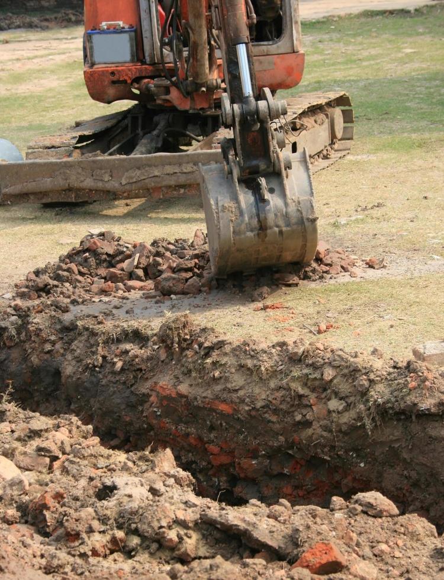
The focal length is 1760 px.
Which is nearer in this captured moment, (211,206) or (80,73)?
(211,206)

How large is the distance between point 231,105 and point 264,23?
23.7 feet

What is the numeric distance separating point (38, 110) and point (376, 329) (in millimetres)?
24267

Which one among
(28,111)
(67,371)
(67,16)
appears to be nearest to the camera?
(67,371)

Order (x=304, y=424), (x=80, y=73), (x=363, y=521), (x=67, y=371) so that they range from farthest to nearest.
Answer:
(x=80, y=73) > (x=67, y=371) > (x=304, y=424) > (x=363, y=521)

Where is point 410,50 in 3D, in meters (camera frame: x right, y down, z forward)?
(4.27, -5.42, 39.87)

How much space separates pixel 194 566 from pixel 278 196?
5.39 meters

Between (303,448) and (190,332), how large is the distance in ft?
4.99

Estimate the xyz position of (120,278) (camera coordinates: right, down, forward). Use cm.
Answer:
(-84, -10, 1455)

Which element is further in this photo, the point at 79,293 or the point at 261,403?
the point at 79,293

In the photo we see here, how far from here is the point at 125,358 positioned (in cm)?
1198

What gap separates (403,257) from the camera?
14773 mm

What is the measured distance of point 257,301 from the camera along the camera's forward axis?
13.1 m

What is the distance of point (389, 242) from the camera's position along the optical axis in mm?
15695

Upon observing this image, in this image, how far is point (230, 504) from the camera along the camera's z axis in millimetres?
11148

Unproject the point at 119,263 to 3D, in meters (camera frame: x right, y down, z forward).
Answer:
(-0.87, -0.23, 15.02)

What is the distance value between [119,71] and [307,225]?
883cm

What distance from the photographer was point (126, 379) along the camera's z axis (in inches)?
469

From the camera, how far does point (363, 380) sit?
10.1 m

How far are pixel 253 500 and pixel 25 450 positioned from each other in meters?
1.66

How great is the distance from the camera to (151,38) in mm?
20750

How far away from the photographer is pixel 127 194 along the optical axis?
19891 mm

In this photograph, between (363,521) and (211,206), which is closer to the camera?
(363,521)
